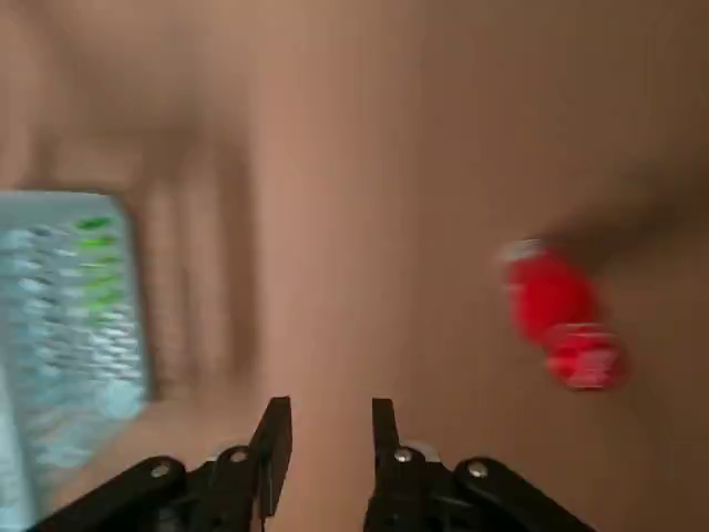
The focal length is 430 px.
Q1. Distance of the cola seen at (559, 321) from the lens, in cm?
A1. 23.7 cm, roughly.

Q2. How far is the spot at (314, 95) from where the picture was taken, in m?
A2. 0.377 m or so.

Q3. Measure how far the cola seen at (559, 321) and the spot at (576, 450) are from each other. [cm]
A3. The distance is about 23.3 cm.

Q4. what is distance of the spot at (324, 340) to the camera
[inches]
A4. Looks like 17.0 in.

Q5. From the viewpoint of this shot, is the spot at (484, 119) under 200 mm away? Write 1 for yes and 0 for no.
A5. 0

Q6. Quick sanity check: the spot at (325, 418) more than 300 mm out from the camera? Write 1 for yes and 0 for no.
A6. 1

